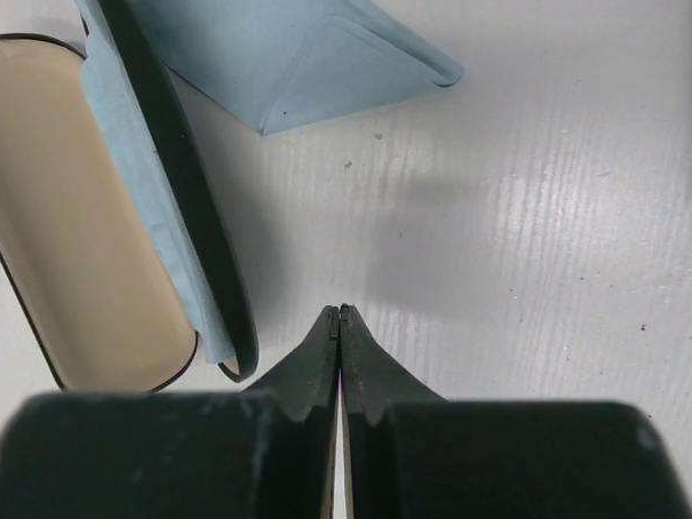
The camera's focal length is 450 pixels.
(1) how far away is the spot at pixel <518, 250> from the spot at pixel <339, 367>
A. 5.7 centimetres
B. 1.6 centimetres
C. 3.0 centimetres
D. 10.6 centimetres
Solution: D. 10.6 centimetres
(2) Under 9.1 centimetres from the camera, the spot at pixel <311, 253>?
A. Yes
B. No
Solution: B. No
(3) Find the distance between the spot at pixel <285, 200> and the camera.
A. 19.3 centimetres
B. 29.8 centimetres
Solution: A. 19.3 centimetres
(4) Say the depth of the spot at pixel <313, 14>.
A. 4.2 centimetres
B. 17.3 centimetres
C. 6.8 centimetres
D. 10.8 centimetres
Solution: B. 17.3 centimetres
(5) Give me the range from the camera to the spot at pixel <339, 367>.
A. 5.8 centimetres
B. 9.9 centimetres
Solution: B. 9.9 centimetres
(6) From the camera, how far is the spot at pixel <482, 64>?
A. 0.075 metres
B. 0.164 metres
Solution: B. 0.164 metres
